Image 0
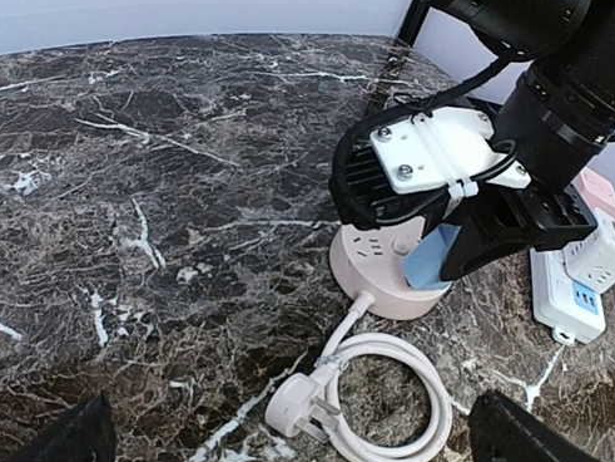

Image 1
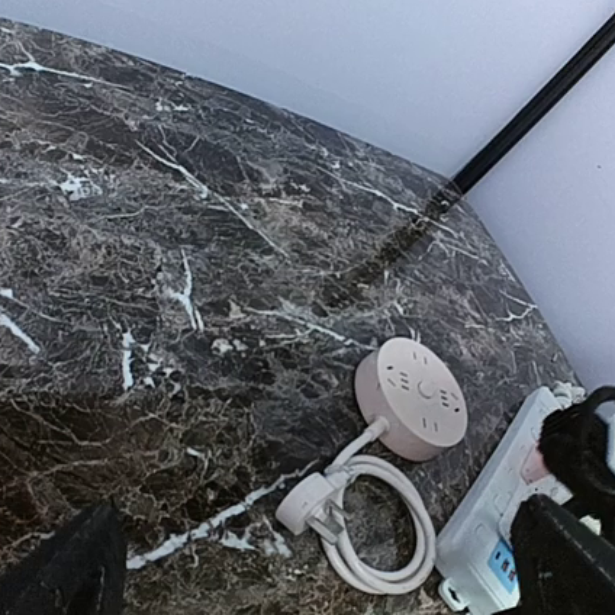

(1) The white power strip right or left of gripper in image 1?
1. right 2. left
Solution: 1
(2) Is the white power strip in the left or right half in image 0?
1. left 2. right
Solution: 2
